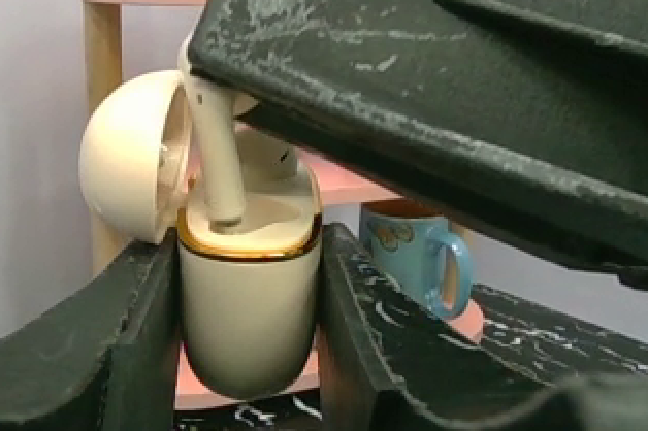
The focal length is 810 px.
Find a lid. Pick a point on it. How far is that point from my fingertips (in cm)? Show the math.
Where the fingertips would meet: at (246, 242), depth ≈ 14.9 cm
Lid: at (137, 135), depth ≈ 12.5 cm
Ahead = object depth − fingertip depth = 12.5 − 14.9 = -2.4 cm
Right of the fingertips ≈ -1.7 cm
Down from the fingertips ≈ -2.0 cm
Total distance = √(ahead² + right² + down²) = √((-2.4)² + (-1.7)² + (-2.0)²) = 3.6 cm
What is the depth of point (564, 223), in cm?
11.2
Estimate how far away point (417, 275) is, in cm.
75.8
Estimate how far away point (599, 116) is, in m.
0.115
